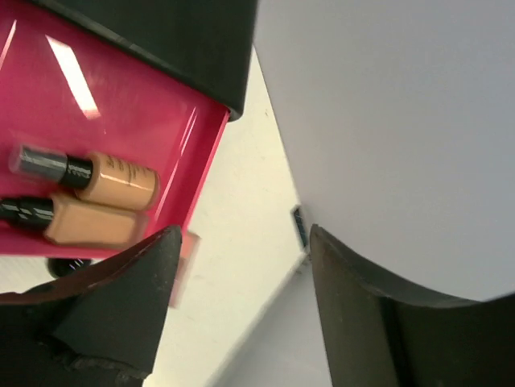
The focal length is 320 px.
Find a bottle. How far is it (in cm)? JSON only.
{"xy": [102, 179], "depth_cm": 21.4}
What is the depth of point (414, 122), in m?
0.462
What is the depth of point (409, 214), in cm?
54.8
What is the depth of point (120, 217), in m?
0.239
